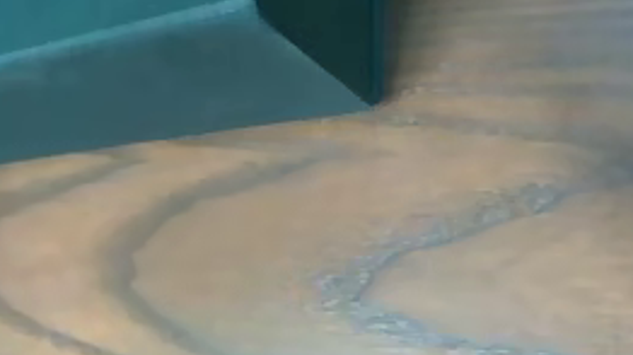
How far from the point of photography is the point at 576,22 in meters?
0.24

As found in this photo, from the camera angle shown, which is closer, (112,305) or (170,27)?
(170,27)

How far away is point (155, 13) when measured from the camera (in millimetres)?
207

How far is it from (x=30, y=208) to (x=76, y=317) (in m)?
0.06

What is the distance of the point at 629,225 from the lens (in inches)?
8.81

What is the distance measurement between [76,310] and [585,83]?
0.669ft

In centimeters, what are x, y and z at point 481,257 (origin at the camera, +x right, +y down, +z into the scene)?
(4.9, 2.3, 24.0)

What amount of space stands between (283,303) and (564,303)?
0.09 m

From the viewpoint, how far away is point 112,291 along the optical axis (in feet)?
0.99

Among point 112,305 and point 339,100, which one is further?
point 112,305

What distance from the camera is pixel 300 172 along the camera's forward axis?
0.905 ft

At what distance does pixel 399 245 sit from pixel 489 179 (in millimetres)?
35

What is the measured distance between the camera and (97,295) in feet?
0.99

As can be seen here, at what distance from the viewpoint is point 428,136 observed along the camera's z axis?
0.843 feet

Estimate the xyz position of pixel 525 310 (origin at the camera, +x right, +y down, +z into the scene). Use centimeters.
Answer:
(5.9, 3.7, 23.1)

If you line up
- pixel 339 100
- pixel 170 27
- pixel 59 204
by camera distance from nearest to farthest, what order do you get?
pixel 170 27, pixel 339 100, pixel 59 204

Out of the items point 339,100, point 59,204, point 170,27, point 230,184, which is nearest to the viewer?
point 170,27

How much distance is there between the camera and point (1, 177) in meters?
0.34

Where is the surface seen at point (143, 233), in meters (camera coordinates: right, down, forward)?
(-0.067, 0.021, 0.301)

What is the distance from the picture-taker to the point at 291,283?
26.7cm

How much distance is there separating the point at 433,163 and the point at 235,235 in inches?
3.00

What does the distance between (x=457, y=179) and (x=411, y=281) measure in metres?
0.04

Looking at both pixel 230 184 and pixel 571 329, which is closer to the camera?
pixel 571 329
